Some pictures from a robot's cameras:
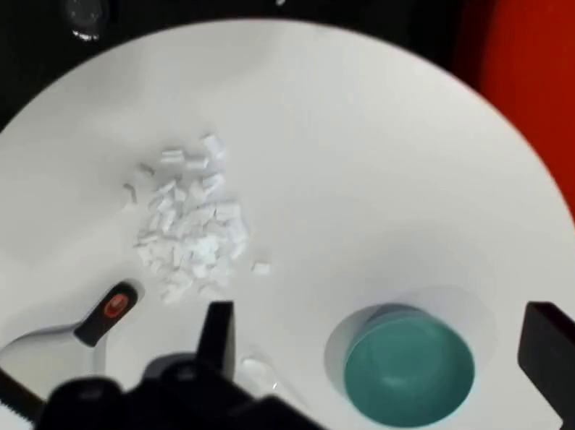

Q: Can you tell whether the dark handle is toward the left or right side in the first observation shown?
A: left
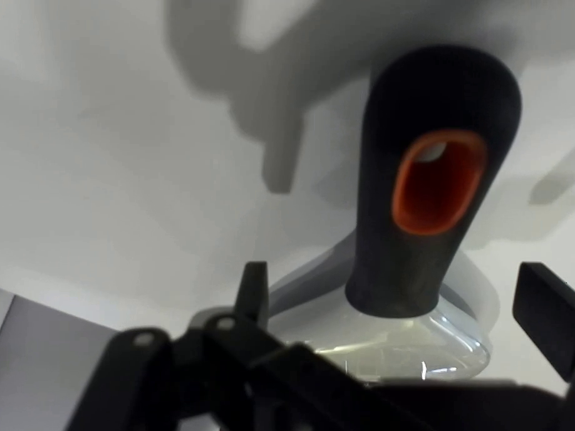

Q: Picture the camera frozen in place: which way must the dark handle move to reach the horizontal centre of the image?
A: left
